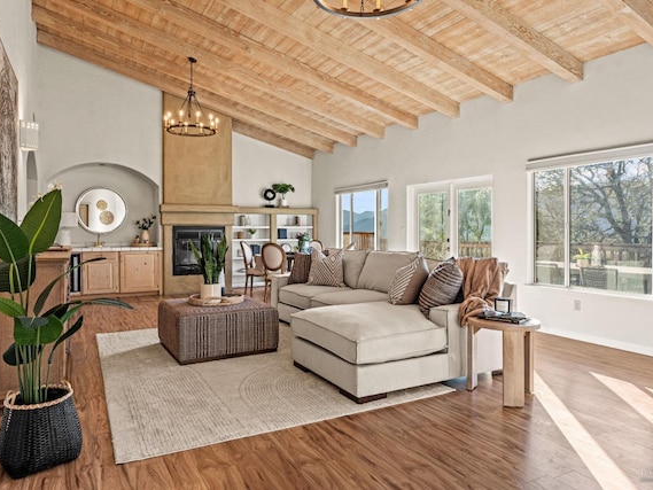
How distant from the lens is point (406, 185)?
24.6 feet

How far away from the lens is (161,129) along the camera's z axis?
8345 mm

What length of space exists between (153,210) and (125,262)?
1.22 metres

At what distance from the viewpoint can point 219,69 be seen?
655cm

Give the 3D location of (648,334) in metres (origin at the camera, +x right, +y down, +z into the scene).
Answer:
(2.90, 0.81, 4.41)

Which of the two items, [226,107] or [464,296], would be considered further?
[226,107]

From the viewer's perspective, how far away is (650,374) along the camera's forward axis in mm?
3770

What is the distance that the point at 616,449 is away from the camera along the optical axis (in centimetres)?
249

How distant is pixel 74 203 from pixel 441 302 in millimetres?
7063

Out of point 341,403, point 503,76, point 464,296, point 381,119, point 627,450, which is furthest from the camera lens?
point 381,119

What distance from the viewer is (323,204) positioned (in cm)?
992

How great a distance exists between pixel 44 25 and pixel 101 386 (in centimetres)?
577

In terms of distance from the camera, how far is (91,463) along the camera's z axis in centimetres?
229

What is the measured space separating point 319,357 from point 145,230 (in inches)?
247

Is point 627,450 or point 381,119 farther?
point 381,119

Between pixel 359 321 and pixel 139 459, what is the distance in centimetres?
155

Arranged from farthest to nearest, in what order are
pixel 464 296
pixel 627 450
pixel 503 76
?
pixel 503 76 > pixel 464 296 > pixel 627 450

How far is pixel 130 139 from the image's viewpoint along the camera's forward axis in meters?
8.08

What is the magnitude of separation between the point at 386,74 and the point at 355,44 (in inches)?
21.8

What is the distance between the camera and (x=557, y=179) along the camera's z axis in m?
5.38

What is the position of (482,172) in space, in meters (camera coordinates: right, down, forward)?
(1.98, -0.92, 6.17)

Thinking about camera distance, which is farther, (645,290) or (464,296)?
(645,290)

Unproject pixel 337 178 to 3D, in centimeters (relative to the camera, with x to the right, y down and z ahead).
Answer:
(22, -129, 935)
